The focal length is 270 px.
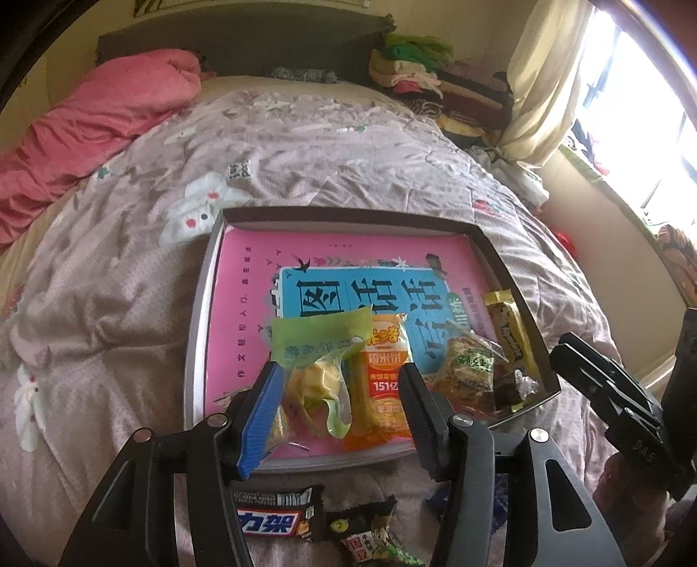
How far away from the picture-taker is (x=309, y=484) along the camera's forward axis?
0.137m

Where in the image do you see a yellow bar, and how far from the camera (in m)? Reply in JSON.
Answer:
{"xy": [508, 336], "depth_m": 0.211}

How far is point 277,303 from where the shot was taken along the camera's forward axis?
21.9cm

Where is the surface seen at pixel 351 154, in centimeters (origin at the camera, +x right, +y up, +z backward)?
(1.5, 27.2, -45.7)

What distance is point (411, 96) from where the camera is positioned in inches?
47.03

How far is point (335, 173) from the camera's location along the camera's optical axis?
15.37 inches

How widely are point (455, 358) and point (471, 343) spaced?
0.89 inches

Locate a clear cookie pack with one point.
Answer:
(466, 371)

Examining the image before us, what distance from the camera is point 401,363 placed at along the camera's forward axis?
7.05 inches

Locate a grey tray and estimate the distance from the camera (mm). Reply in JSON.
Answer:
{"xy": [198, 332], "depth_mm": 173}

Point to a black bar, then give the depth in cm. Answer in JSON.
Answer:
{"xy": [275, 519], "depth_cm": 11.2}

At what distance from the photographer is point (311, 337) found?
19.2cm

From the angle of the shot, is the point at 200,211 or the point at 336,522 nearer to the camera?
the point at 336,522

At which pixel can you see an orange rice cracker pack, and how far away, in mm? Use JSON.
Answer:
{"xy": [384, 384], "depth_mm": 169}

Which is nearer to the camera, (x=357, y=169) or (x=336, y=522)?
(x=336, y=522)

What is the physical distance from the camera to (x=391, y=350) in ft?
0.599

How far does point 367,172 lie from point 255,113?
0.381 meters

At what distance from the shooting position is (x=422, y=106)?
1181mm

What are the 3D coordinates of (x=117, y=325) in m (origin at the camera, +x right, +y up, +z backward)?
(-0.179, -0.021, -0.157)

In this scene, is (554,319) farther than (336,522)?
Yes

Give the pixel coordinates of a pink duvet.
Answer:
(87,122)

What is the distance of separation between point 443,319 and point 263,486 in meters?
0.204

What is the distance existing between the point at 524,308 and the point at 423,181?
1.007 ft
